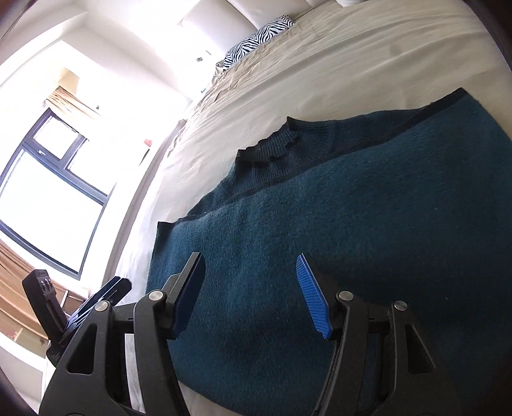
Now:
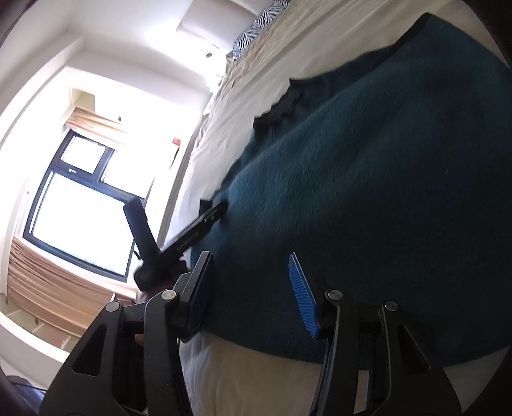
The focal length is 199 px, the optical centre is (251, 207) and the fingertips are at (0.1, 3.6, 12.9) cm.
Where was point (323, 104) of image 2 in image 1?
[324, 161]
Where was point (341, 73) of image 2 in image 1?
[350, 127]
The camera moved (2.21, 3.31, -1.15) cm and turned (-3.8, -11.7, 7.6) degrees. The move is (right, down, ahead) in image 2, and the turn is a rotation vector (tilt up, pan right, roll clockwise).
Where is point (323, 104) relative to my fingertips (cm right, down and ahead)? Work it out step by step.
In image 1: (324, 161)
Lens distortion: too large to triangulate
Estimated depth ~ 18.2 cm
Right of the camera ~ 7.7 cm
Down from the camera ~ -11.1 cm
Offset = (right, down, depth) - fingertips = (7.7, -11.1, 18.2) - (0.1, 3.6, 12.9) = (7.6, -14.7, 5.3) cm
Would the fingertips close on that exact spot? no
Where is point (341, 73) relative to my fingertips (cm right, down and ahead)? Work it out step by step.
In image 1: (350, 127)
Lens distortion: too large to triangulate
Estimated depth ~ 17.6 cm
Right of the camera ~ 10.5 cm
Down from the camera ~ -15.8 cm
Offset = (right, down, depth) - fingertips = (10.5, -15.8, 17.6) - (0.1, 3.6, 12.9) = (10.4, -19.4, 4.7) cm
Would the fingertips close on that exact spot? no
